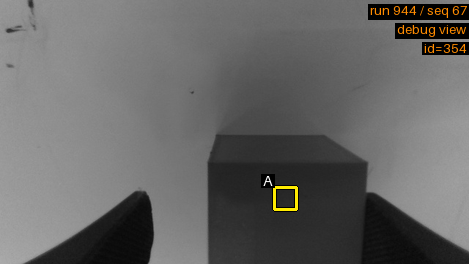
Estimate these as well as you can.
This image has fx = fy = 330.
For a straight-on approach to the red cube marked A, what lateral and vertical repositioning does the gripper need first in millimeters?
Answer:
right by 10 mm; up by 12 mm
